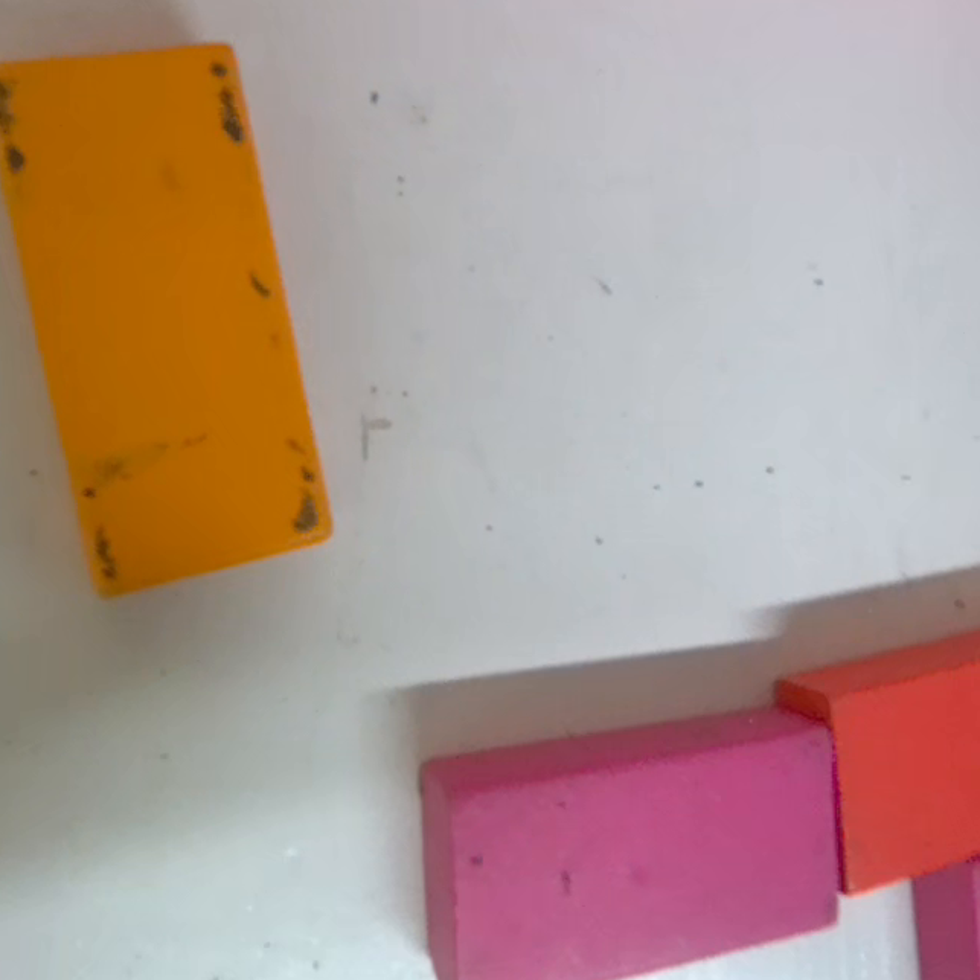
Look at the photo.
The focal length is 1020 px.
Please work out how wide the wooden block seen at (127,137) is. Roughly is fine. 1 inch
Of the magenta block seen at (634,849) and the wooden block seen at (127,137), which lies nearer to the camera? the wooden block
